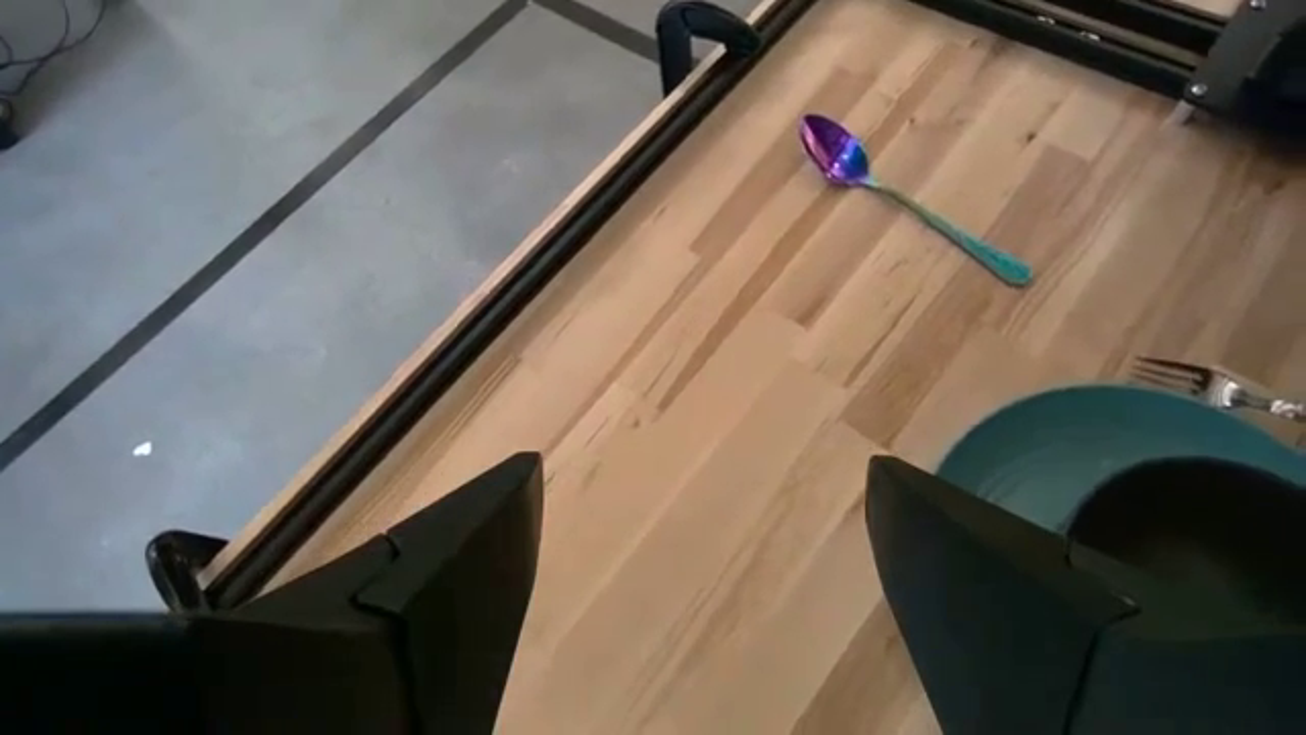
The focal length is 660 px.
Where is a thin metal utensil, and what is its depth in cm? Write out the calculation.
Pixel: (831, 145)
Opposite edges: (799, 126), (1012, 285)
Size in pixels = √((1012 - 799)² + (285 - 126)²) = 266 px
True size ≈ 19.9 cm
Depth = focal length × true size / size in pixels = 660 × 19.9 / 266 = 49.4 cm
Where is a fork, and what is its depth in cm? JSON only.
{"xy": [1186, 378], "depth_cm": 41.9}
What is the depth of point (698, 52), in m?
0.609
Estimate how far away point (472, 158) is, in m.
1.777
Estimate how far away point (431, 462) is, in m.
0.460
